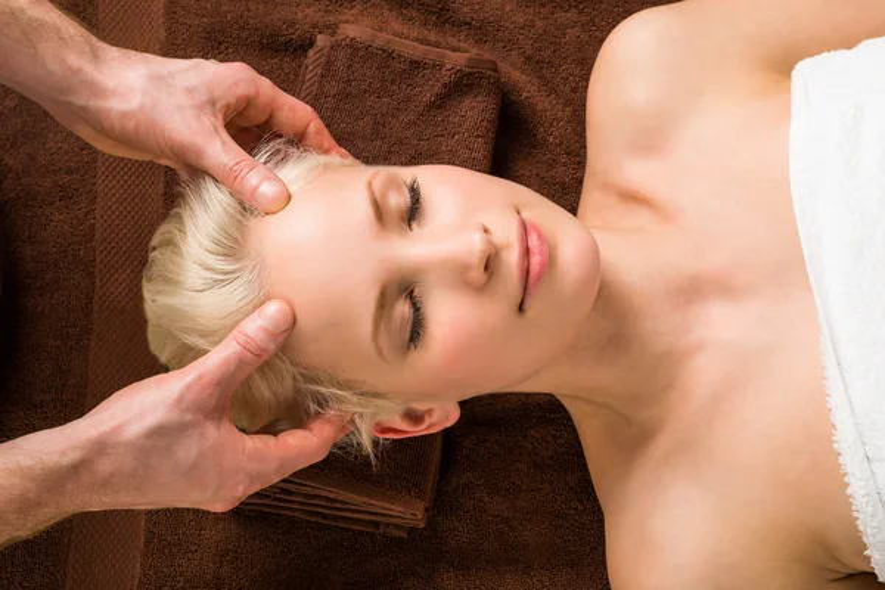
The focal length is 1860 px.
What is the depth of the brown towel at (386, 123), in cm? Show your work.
Endpoints: (409, 41), (328, 524)
Physical span: about 30.8 cm
Span in the image = sqrt((409 - 328)^2 + (524 - 41)^2) = 490 px
Depth = focal length * physical span / span in the image = 1860 * 30.8 / 490 = 116.9 cm
